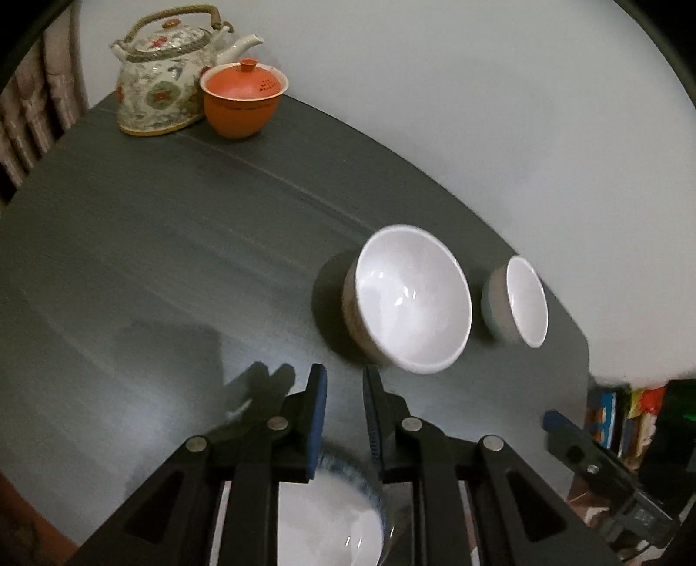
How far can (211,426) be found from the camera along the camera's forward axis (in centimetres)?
14.2

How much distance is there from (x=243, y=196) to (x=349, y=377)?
16.2cm

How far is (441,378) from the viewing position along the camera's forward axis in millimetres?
222

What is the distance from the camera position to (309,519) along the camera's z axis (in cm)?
13.5

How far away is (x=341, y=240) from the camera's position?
220 mm

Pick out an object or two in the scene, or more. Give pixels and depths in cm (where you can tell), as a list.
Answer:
- orange lidded cup (242, 102): 14.8 cm
- woven handle (211, 10)

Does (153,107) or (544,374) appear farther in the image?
(544,374)

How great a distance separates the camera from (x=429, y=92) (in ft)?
0.680

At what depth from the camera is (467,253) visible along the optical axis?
0.950 ft

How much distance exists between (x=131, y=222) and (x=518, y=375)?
0.417m

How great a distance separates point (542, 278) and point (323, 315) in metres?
0.394

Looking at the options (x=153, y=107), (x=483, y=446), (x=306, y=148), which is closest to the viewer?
(x=483, y=446)

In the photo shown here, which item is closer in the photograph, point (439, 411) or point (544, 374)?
point (439, 411)

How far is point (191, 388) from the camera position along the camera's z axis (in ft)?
0.473

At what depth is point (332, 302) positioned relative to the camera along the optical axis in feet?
0.659

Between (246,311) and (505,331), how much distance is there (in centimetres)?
24.0

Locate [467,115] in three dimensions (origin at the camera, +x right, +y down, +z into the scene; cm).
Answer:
(13.0, -19.8, 21.6)

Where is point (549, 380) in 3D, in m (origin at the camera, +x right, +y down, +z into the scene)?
(0.304, 0.115, 0.309)
